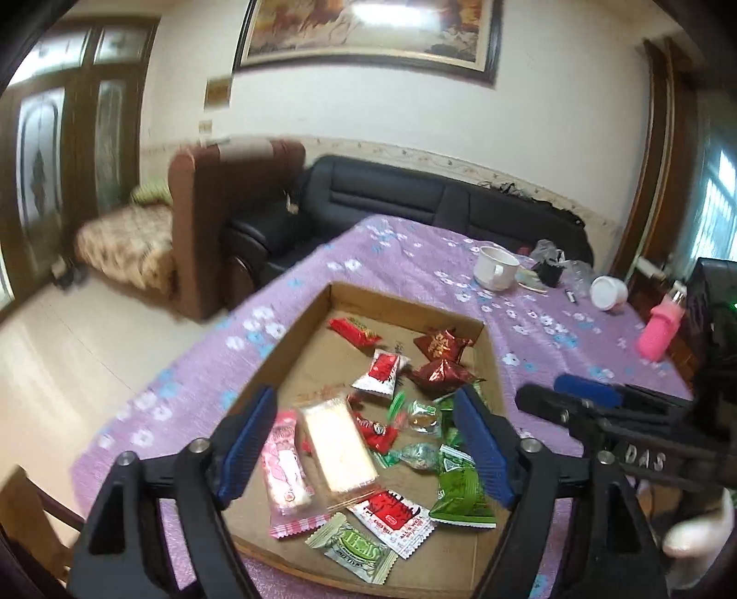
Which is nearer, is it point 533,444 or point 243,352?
point 533,444

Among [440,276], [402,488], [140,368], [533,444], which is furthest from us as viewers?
[140,368]

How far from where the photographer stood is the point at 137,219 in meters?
1.546

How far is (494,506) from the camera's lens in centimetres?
15.3

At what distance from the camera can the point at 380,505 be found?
0.154 metres

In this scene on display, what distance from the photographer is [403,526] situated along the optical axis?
0.477 ft

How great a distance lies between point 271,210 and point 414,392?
1.412m

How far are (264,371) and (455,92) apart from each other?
6.063 ft

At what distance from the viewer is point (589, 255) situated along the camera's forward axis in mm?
1308

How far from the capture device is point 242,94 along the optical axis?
1541mm

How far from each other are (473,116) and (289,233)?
1.299 metres

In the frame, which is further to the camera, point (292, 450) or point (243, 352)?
point (243, 352)

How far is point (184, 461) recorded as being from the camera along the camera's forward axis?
0.204ft

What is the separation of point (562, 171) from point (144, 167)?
12.271 feet

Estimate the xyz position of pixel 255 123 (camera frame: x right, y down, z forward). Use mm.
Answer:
(-816, -1396, 1655)

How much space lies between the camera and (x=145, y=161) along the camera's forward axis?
6.595 ft

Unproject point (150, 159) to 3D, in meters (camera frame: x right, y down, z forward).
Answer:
(-2.213, -1.571, 1.983)

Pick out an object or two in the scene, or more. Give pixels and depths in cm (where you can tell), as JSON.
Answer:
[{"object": "clear-wrapped yellow cake", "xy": [337, 449]}, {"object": "shallow cardboard tray", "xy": [303, 323], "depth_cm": 28.8}, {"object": "pink bottle", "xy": [658, 334]}, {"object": "white cup", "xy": [608, 295], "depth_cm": 50.2}, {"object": "white mug", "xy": [495, 274], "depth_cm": 44.8}, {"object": "pink packet", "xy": [286, 465], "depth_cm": 16.2}]
